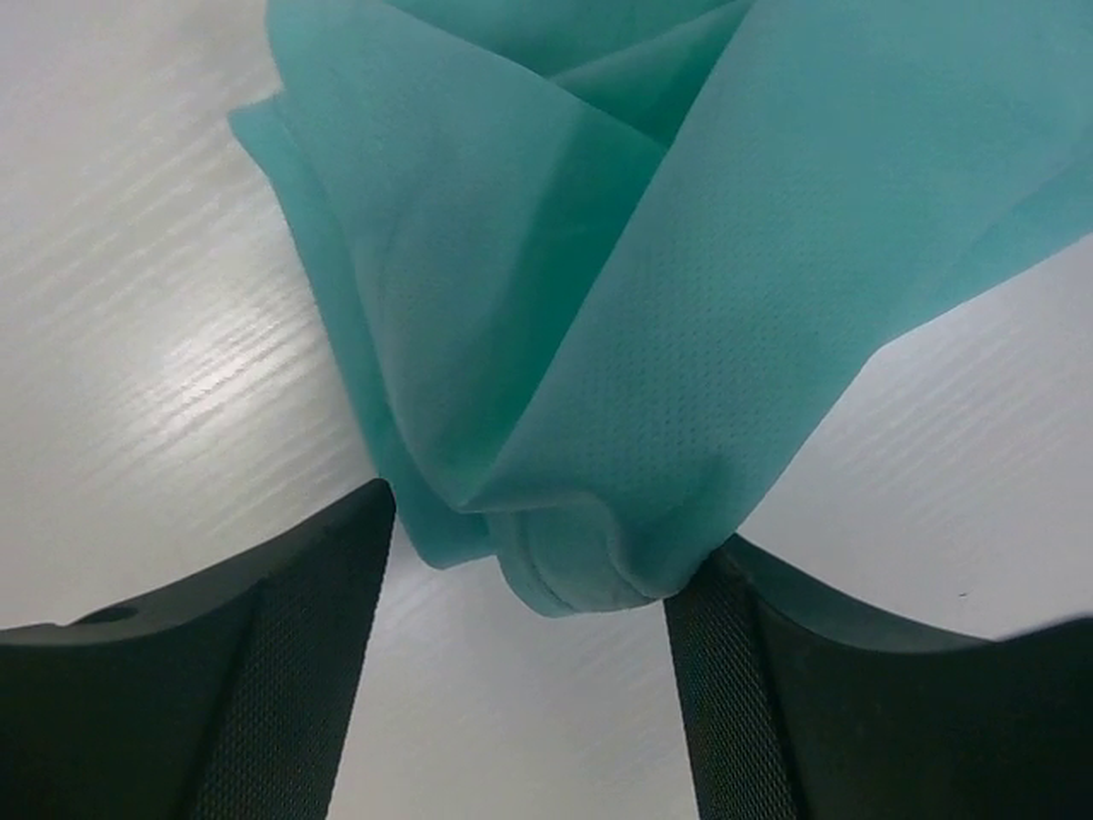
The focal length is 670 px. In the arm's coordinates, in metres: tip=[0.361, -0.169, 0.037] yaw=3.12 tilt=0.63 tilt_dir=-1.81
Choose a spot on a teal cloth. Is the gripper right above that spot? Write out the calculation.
Teal cloth: pixel (552, 238)
Spot straight below the gripper: (519, 491)
Error right in the picture ~ 0.007 m
Error up in the picture ~ 0.054 m
Picture right, in the arm's axes = (cos(yaw), sin(yaw)) = (cos(3.12), sin(3.12)) = (-1.000, 0.022)
Picture up, in the arm's axes = (-sin(yaw), cos(yaw)) = (-0.022, -1.000)
Move = error right * picture right + error up * picture up = 0.007 * (-1.000, 0.022) + 0.054 * (-0.022, -1.000) = (-0.008, -0.054) m
Target = tip + move = (0.361, -0.169) + (-0.008, -0.054) = (0.353, -0.223) m
Distance to move = sqrt((-0.008)**2 + (-0.054)**2) = 0.055 m
Lined up (within 0.02 m)? 0.055 >= 0.02, so no
